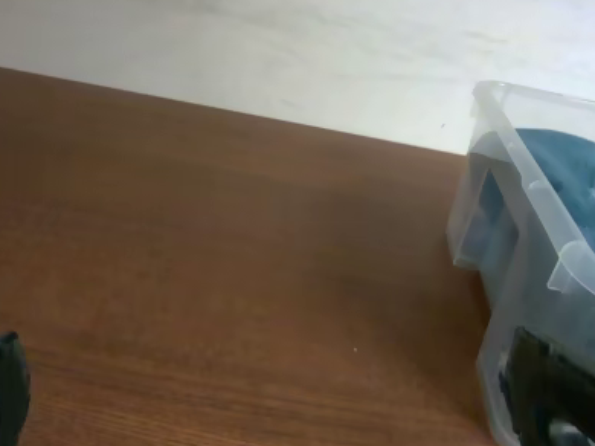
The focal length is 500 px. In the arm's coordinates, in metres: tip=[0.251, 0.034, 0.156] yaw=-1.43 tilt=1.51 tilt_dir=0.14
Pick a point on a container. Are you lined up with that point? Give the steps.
Container: at (575, 271)
Spot straight below the gripper: below the image
Offset right in the image ~ 0.139 m
Offset up in the image ~ 0.099 m
Image right, in the arm's axes = (cos(yaw), sin(yaw)) = (cos(-1.43), sin(-1.43)) = (0.140, -0.990)
Image up, in the arm's axes = (-sin(yaw), cos(yaw)) = (0.990, 0.140)
Move = offset right * image right + offset up * image up = 0.139 * (0.140, -0.990) + 0.099 * (0.990, 0.140) = (0.117, -0.124) m
Goal = tip + move = (0.251, 0.034) + (0.117, -0.124) = (0.368, -0.090) m
Distance to move = sqrt(0.117**2 + (-0.124)**2) = 0.170 m
Lined up (within 0.02 m)? 0.170 >= 0.02, so no
